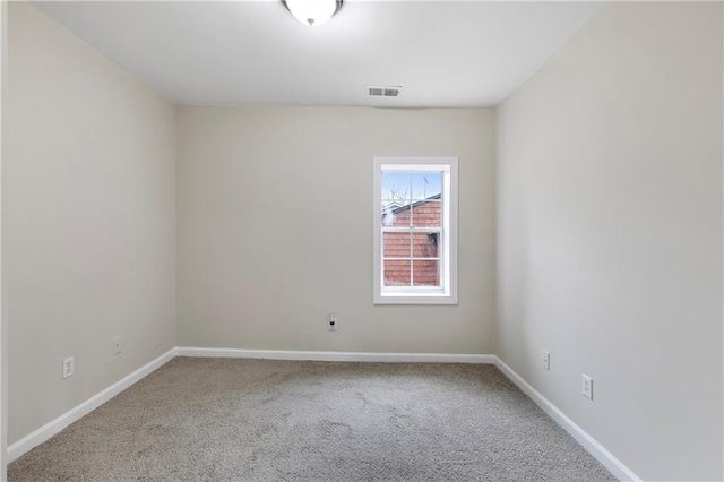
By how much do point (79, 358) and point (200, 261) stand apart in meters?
1.27

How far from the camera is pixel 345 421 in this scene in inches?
87.8

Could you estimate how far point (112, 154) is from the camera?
8.21 feet

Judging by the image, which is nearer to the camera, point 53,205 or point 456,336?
point 53,205

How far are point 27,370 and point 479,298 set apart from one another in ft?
10.9

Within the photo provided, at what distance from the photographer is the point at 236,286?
10.9ft

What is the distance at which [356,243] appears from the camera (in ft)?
10.8

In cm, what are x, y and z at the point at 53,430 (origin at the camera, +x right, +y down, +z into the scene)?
(-188, 115, 204)

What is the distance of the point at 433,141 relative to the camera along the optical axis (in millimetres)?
3260

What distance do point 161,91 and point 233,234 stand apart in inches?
55.7

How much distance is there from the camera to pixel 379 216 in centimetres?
328

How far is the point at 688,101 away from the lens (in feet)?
4.55

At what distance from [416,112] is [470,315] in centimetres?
204

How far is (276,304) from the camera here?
10.9 feet

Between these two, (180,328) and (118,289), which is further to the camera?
(180,328)

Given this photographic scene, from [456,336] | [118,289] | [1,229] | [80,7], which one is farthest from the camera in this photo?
[456,336]

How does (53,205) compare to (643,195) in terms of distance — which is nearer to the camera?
(643,195)

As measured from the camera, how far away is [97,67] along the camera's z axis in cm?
234

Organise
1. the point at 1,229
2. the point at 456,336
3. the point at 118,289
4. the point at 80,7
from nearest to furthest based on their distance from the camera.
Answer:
the point at 1,229
the point at 80,7
the point at 118,289
the point at 456,336

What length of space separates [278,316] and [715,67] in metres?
3.30

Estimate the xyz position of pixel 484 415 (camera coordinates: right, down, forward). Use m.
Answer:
(0.85, 1.20, 2.31)

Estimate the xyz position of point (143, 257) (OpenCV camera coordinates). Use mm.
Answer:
(-1869, 140, 2859)

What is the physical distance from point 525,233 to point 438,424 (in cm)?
159
